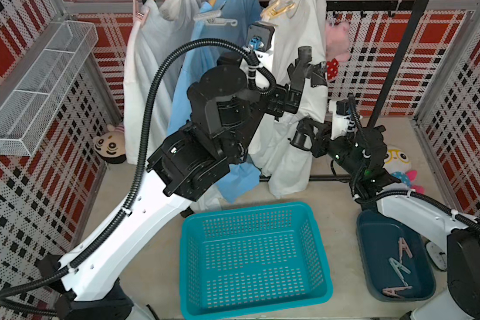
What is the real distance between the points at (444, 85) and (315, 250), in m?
0.759
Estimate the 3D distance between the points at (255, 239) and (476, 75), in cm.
82.8
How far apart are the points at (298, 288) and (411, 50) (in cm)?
83.8
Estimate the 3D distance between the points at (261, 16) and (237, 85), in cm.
26.7
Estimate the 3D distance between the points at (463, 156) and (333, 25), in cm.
59.7
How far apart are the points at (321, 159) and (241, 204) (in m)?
0.330
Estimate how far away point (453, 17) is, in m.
0.965
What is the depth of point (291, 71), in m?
0.762
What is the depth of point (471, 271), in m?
0.448
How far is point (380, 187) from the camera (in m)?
0.644
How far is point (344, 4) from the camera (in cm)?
89.0
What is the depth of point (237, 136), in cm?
42.3
